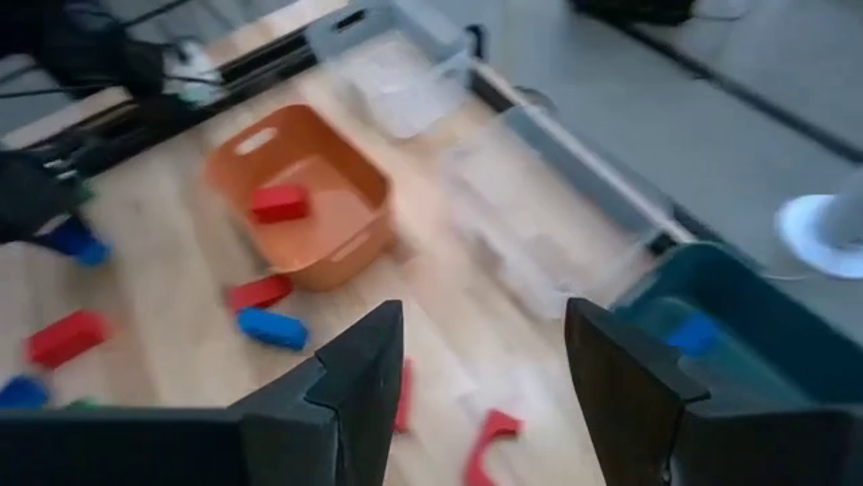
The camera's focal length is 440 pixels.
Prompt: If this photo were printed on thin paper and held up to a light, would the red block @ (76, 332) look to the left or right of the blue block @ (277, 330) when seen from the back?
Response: right

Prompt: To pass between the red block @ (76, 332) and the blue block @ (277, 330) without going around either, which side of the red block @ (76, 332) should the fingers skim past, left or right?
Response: right

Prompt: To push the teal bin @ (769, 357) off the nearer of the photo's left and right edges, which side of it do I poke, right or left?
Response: left

